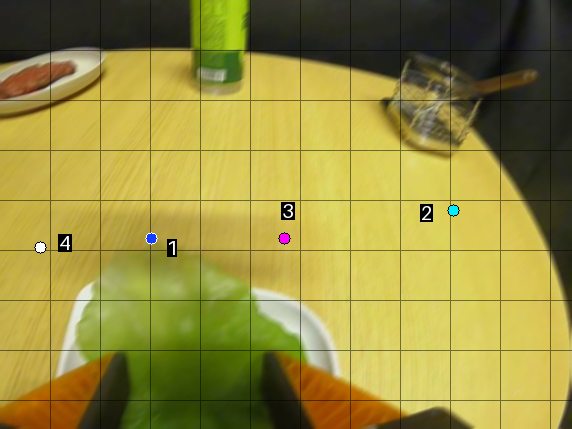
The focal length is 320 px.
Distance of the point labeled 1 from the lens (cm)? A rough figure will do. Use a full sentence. The point labeled 1 has a depth from the camera of 20 cm.
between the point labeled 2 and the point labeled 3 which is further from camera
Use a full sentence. Of the point labeled 2 and the point labeled 3, the one with the larger depth is the point labeled 2.
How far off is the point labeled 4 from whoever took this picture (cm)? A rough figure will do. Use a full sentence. Measured from the camera, the point labeled 4 is 17 cm away.
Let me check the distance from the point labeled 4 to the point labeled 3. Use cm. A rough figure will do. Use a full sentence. Measured in 3D, the distance from the point labeled 4 to the point labeled 3 is 17 cm.
